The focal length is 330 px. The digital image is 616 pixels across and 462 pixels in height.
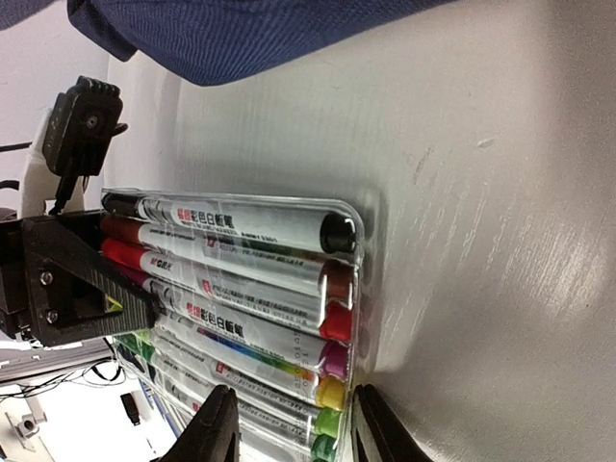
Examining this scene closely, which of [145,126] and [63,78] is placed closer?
[145,126]

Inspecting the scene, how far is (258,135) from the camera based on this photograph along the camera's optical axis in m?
0.119

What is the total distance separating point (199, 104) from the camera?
6.21 inches

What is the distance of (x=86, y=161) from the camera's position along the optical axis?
16.2cm

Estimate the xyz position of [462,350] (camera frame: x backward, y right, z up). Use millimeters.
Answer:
(-68, 38, -28)

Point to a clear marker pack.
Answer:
(240, 279)

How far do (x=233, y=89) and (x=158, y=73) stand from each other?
0.125m

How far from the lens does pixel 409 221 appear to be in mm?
76

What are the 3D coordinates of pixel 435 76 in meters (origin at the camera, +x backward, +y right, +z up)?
(-0.064, 0.030, 0.034)

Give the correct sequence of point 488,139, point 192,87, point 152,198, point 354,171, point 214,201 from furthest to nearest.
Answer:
point 192,87 → point 152,198 → point 214,201 → point 354,171 → point 488,139

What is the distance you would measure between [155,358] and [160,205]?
0.076 metres

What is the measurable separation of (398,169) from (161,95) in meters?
0.199

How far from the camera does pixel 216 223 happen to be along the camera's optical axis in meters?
0.109

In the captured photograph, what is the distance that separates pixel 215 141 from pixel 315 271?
0.090 metres

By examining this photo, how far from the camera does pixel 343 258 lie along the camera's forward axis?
0.088m

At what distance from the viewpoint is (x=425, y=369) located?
0.251ft

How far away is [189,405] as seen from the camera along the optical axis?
132 mm
